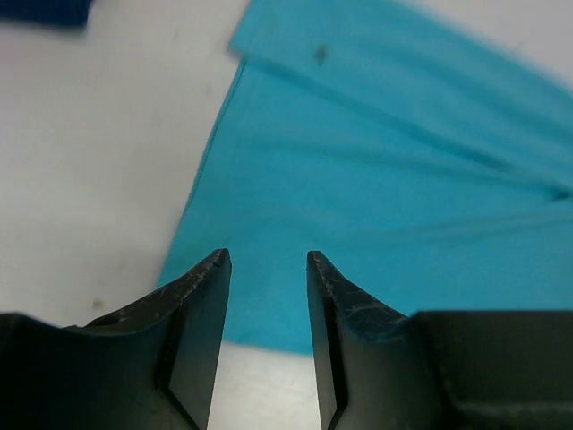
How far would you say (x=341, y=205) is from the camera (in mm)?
273

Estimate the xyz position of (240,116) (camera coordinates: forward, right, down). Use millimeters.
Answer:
(267, -30, -78)

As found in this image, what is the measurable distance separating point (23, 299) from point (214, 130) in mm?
170

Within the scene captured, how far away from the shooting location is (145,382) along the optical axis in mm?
62

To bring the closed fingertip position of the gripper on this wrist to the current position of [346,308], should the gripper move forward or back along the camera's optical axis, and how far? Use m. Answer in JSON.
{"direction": "back", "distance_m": 0.065}

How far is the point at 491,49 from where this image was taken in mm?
319

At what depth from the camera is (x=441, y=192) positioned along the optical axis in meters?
0.29

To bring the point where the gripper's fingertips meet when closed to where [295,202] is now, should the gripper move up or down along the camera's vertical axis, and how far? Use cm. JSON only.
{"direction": "up", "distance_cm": 2.9}

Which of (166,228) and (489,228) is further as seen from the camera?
(489,228)

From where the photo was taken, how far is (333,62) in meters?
0.28

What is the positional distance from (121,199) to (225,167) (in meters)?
0.08

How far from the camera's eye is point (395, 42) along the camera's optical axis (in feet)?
0.97

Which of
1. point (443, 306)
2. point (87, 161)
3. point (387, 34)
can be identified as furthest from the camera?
point (387, 34)

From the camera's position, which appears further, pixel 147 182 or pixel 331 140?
pixel 331 140

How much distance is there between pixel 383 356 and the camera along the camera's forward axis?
0.154ft

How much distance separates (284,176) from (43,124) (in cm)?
17.2

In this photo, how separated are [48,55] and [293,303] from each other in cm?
24.8

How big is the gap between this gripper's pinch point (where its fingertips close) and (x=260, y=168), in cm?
12.8

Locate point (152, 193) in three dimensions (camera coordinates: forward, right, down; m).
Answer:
(0.248, -0.090, -0.018)

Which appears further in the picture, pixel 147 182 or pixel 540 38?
pixel 540 38

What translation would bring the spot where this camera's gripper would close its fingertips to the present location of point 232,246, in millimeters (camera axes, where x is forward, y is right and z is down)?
(105, -29, 4)

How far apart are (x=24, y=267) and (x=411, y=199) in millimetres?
281

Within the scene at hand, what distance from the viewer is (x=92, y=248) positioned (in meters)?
0.24

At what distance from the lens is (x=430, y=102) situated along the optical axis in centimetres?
29.4

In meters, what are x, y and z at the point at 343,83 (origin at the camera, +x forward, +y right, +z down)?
(0.284, 0.052, -0.109)

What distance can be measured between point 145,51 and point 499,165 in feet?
0.99

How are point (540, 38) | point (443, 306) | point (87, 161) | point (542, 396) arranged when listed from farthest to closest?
point (540, 38)
point (443, 306)
point (87, 161)
point (542, 396)
